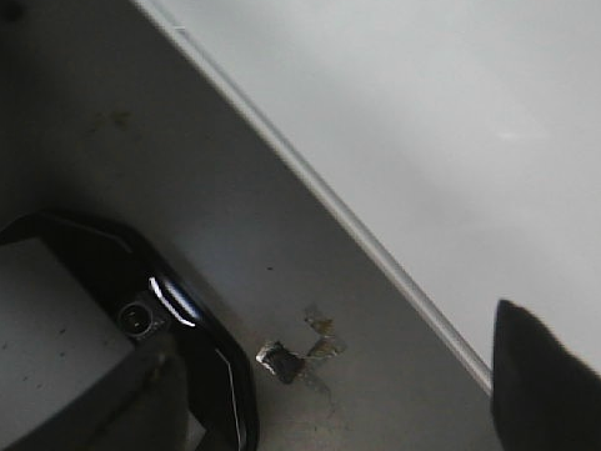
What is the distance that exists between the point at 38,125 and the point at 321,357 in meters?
0.67

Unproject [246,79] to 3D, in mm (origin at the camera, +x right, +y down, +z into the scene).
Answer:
(-38, -105, 440)

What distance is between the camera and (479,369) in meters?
0.42

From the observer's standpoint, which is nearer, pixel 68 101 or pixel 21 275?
pixel 21 275

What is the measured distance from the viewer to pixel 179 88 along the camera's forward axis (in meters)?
1.17

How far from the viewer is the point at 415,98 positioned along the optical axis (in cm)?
34.7

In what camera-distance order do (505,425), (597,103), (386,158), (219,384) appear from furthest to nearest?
1. (219,384)
2. (386,158)
3. (597,103)
4. (505,425)

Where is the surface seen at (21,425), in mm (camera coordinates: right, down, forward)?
(-278, 200, 644)

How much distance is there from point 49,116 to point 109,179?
163 mm

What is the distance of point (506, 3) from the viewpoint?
28.6cm

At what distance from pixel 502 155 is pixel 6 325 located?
0.62m

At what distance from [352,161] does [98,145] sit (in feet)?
2.81

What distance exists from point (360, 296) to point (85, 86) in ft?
2.11

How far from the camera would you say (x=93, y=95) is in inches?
45.96

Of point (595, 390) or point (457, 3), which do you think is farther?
point (457, 3)

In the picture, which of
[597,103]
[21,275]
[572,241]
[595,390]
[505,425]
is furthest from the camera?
[21,275]

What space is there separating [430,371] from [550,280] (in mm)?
791

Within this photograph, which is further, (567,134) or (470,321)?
(470,321)

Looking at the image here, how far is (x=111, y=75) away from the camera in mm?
1172

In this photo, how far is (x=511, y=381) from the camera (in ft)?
0.34

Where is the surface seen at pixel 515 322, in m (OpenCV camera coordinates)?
(0.038, 0.017, 0.109)

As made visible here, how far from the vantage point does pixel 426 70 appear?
0.33m

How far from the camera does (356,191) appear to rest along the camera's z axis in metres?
0.42
